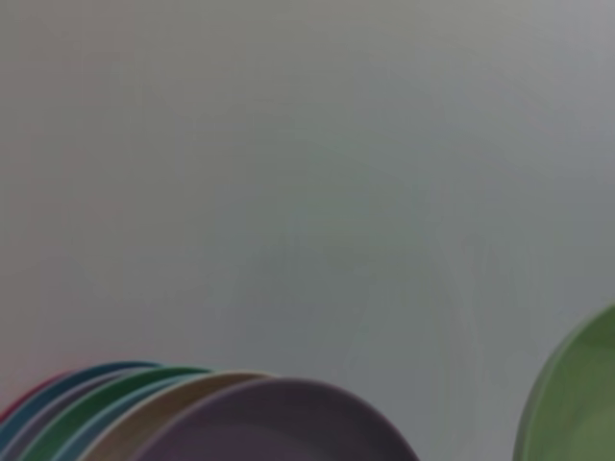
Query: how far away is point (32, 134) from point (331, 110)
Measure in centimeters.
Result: About 22.1 cm apart.
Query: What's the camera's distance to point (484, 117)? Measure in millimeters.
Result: 529 mm from the camera.
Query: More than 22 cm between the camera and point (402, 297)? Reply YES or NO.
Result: YES
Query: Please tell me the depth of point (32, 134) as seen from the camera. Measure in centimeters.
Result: Somewhere near 36.8 cm.
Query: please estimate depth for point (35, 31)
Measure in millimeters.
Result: 372 mm, roughly.
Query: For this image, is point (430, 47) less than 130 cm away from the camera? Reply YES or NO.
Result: YES
